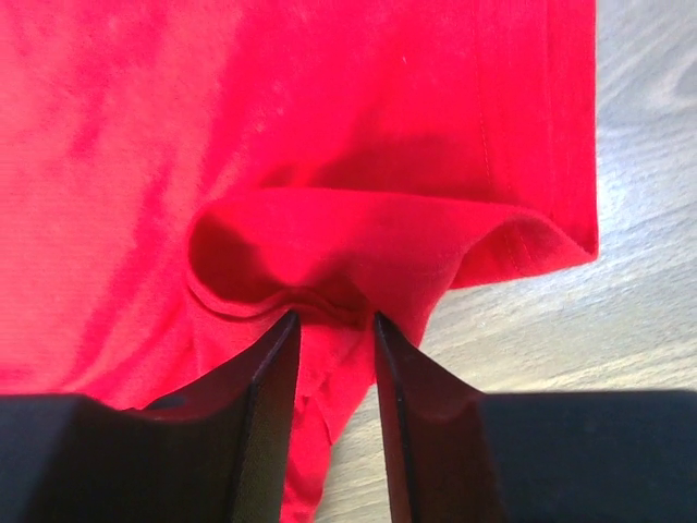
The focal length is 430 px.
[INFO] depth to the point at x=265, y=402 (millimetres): 92
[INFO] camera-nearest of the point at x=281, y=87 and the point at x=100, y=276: point at x=281, y=87
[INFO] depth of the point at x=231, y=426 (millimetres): 69
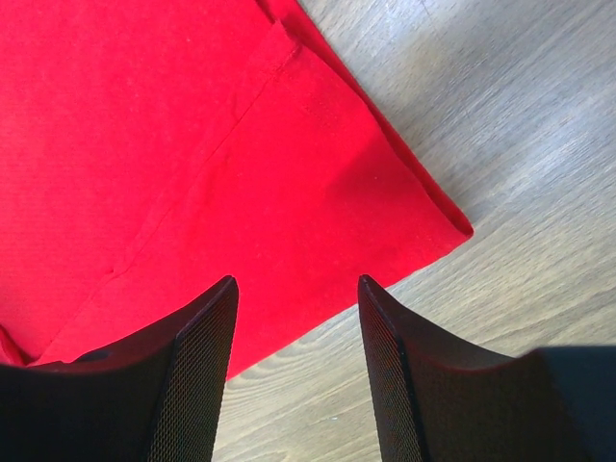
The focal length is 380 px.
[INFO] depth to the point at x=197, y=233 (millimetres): 233
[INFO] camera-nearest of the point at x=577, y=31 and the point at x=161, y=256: point at x=577, y=31
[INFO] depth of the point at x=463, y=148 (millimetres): 173
